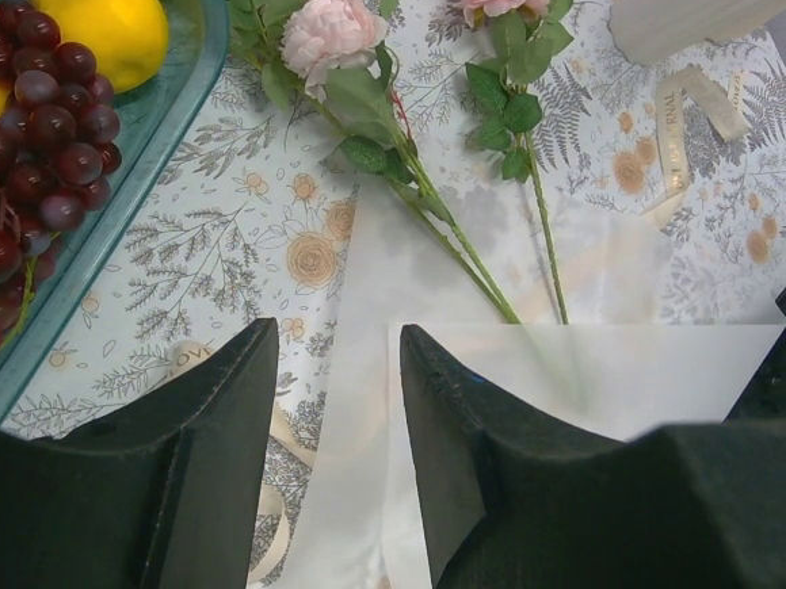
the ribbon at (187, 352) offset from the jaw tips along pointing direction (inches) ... 3.9
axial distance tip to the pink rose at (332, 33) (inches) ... 9.9
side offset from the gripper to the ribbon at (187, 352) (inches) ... 4.0 to the left
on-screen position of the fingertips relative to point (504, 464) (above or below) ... above
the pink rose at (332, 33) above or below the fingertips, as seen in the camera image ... above
